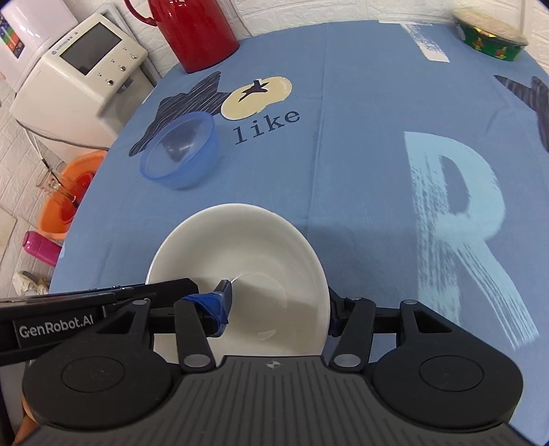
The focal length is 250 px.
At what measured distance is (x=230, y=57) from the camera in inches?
17.52

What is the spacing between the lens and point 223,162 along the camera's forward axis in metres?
0.28

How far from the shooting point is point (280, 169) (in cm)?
25.0

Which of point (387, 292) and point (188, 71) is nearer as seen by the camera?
point (387, 292)

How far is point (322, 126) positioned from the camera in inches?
10.30

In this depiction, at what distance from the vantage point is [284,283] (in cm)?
14.6

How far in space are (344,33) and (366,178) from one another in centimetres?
35.3

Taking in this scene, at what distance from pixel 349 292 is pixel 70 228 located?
45.7 centimetres

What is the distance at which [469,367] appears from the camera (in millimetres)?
43

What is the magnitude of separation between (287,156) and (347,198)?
0.262 ft

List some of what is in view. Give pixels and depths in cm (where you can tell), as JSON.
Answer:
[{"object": "white appliance", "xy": [82, 69], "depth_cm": 37.0}, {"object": "orange basin", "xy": [65, 202], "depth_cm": 57.7}, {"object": "clear blue bowl", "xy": [180, 151]}, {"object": "pink bottle", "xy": [39, 245]}, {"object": "green tin", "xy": [490, 37]}, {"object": "red jug", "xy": [195, 31], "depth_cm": 38.5}]

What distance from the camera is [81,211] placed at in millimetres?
358

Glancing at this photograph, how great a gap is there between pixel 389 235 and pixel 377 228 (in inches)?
0.44

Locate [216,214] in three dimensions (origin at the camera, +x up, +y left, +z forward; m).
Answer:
(0.005, 0.031, 0.133)

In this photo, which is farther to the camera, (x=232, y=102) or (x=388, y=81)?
(x=232, y=102)

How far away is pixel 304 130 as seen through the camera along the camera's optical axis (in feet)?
0.87

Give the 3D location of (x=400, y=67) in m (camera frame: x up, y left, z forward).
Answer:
(0.220, -0.177, 0.279)

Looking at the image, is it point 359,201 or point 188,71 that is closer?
point 359,201
